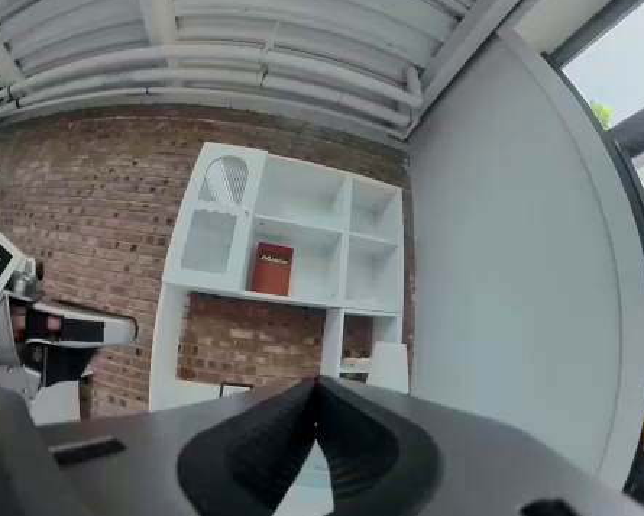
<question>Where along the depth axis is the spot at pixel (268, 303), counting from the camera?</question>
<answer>110.4 cm.</answer>
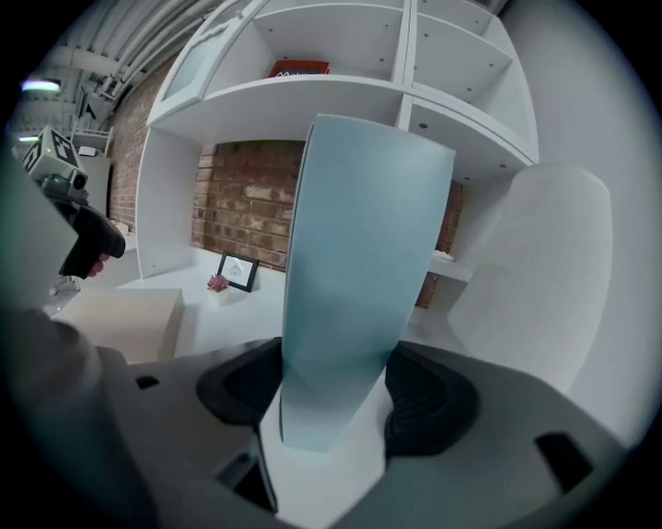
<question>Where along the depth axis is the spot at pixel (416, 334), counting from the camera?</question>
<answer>42.5 cm.</answer>
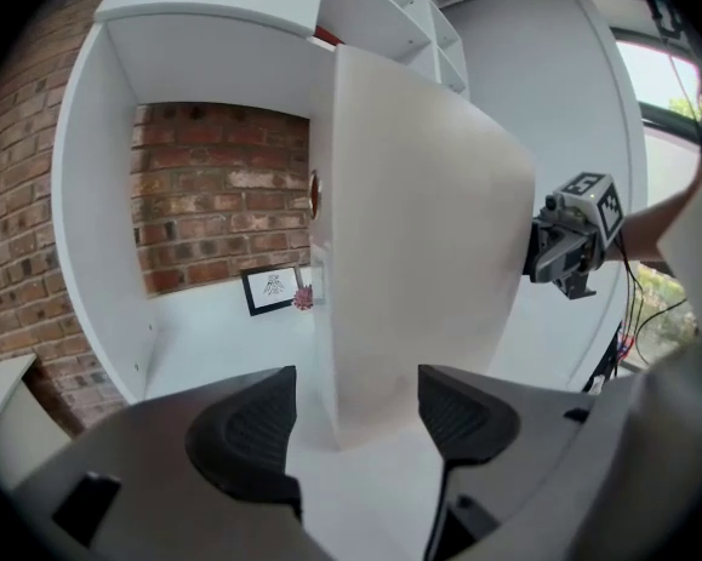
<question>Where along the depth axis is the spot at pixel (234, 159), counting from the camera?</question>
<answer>37.8 cm.</answer>
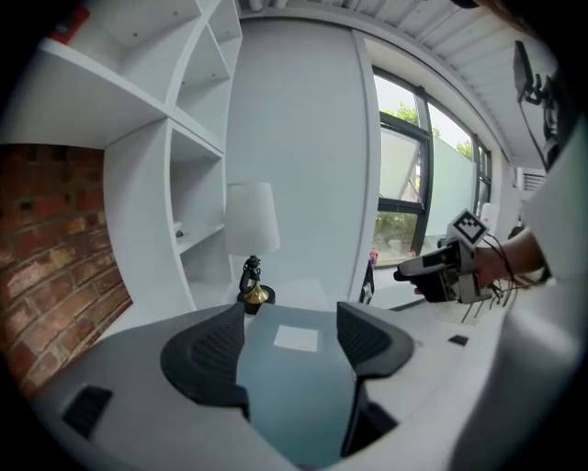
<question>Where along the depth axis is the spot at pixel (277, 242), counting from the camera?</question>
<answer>36.9 cm.</answer>
